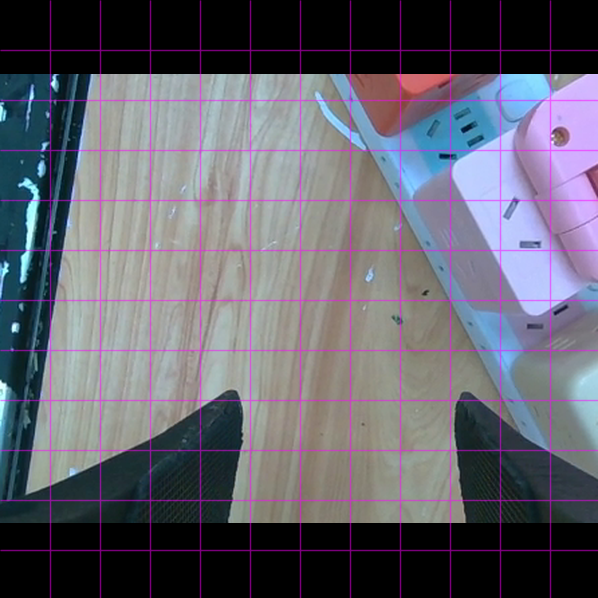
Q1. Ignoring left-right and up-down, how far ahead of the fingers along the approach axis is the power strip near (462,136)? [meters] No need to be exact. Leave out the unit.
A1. 0.14

